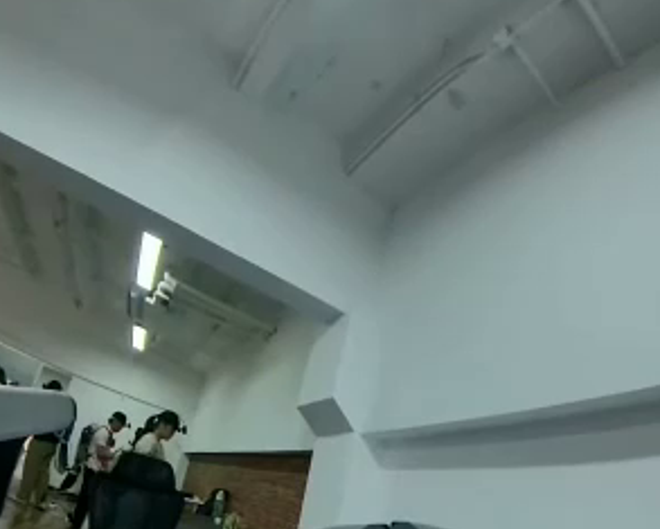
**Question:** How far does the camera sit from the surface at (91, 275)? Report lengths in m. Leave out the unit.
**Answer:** 5.08

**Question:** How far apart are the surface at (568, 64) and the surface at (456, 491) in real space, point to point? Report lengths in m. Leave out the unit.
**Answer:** 2.01

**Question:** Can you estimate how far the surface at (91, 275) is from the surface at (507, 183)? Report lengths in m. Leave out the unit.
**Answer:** 5.84

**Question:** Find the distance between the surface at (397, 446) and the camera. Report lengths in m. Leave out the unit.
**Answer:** 1.41

